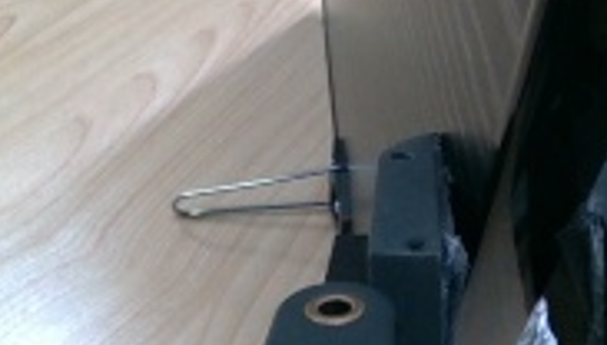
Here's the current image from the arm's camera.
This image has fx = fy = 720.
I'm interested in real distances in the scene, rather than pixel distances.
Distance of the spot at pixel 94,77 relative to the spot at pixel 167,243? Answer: 4 inches
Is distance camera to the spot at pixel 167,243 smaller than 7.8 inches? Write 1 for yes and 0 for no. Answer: 0
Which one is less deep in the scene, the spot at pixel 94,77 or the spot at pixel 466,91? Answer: The spot at pixel 466,91
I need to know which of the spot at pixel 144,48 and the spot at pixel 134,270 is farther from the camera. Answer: The spot at pixel 144,48
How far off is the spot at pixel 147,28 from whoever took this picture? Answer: 15 inches
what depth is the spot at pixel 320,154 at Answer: 14 inches
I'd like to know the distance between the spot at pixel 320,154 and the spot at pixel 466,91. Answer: 10 inches
